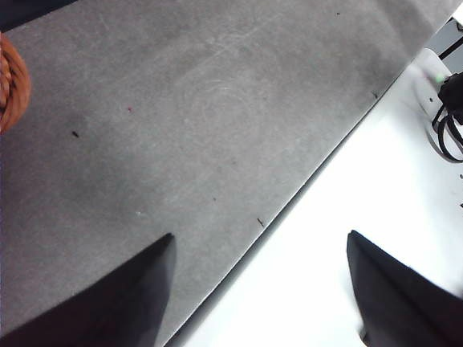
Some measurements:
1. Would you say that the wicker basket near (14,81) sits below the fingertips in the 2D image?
No.
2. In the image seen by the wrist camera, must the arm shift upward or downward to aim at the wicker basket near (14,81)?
To aim directly at the wicker basket, the end effector must shift, in its own camera frame, up.
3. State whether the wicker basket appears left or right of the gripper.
The wicker basket is positioned to the gripper's left.
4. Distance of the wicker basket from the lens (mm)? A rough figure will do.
The distance from the camera to the wicker basket is 195 mm.
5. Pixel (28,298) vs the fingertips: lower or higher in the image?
Pixel (28,298) is lower in the image.
